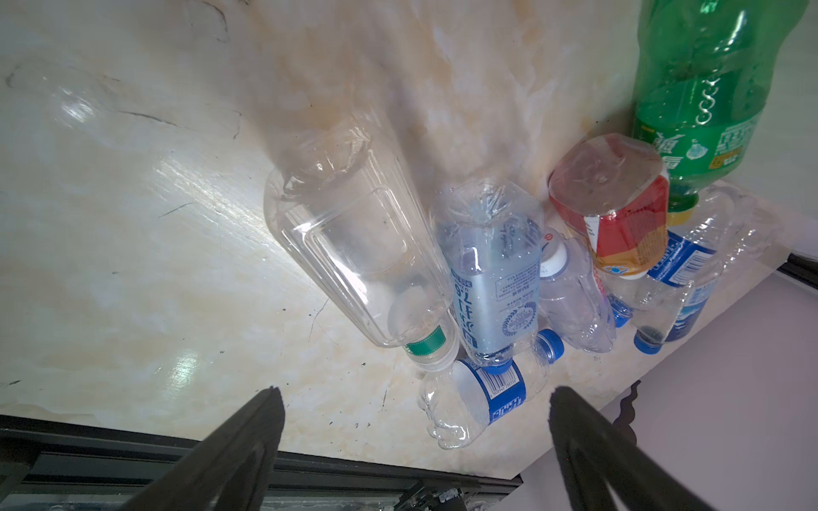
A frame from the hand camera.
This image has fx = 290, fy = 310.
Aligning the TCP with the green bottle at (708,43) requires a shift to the right.
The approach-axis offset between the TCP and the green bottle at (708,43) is 111 millimeters.
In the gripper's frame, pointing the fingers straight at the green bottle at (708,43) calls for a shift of 154 millimeters right and 108 millimeters up.
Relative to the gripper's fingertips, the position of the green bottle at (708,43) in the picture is higher.
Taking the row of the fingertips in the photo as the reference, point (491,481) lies below it.
